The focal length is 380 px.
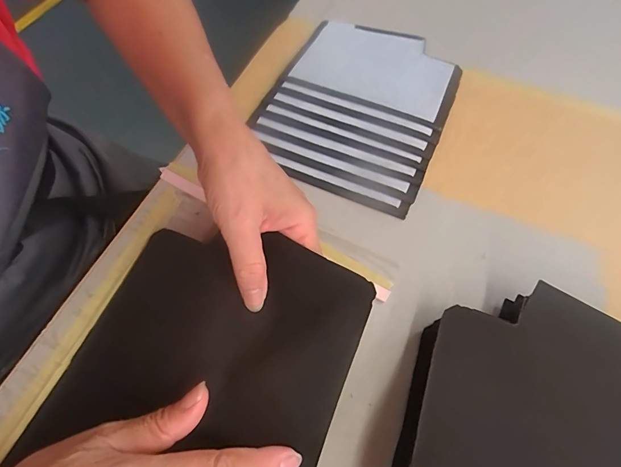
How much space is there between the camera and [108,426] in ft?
0.695

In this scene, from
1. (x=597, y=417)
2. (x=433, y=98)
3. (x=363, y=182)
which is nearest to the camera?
(x=597, y=417)

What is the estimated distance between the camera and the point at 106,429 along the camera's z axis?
21.0 cm

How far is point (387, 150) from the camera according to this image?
35.0 centimetres

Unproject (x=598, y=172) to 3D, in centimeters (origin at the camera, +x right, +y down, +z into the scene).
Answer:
(29.6, -6.2, 38.8)

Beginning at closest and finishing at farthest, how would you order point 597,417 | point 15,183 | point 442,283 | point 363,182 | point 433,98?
point 597,417 < point 15,183 < point 442,283 < point 363,182 < point 433,98

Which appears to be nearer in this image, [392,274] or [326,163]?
[392,274]

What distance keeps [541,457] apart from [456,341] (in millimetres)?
71

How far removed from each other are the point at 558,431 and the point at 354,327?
12.5cm

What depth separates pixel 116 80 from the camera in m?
0.638

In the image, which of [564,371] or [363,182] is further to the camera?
[363,182]

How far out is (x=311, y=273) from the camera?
0.833 ft

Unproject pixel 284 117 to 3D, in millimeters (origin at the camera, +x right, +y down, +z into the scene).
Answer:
(-26, -112, 366)

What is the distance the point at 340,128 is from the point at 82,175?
268 mm

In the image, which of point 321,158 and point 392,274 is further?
point 321,158

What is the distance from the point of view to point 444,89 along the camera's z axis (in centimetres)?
39.0

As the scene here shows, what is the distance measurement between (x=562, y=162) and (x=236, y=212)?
35.9 centimetres

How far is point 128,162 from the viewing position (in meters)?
0.464

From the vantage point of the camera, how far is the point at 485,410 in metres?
0.217

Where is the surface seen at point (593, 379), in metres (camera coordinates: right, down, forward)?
(0.168, 0.087, 0.225)

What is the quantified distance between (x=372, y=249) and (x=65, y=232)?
0.273m

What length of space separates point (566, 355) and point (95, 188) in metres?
0.428

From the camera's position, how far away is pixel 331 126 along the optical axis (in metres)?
0.361
